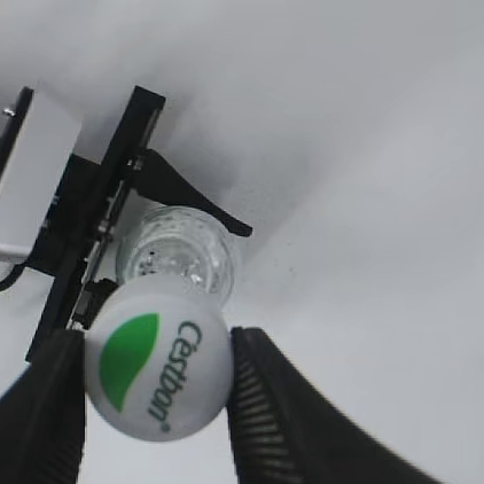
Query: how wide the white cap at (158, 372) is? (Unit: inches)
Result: Approximately 1.1 in
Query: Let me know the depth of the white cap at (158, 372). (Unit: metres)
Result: Approximately 0.109 m
